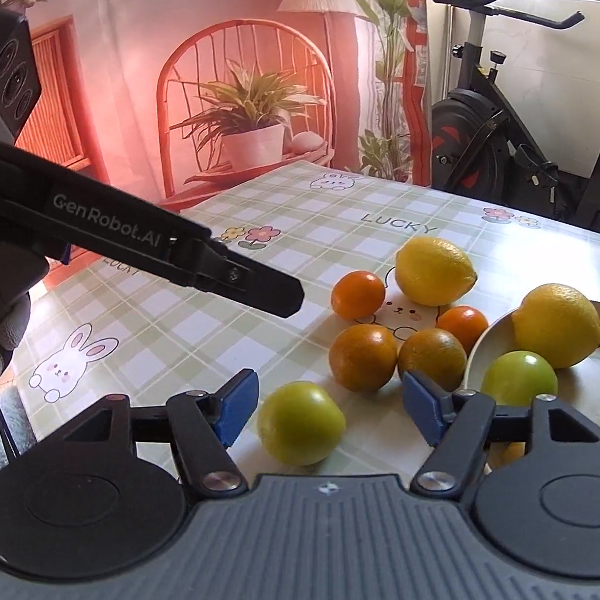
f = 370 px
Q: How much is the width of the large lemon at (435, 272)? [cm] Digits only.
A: 5.9
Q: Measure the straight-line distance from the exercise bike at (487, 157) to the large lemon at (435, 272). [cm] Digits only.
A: 100.8
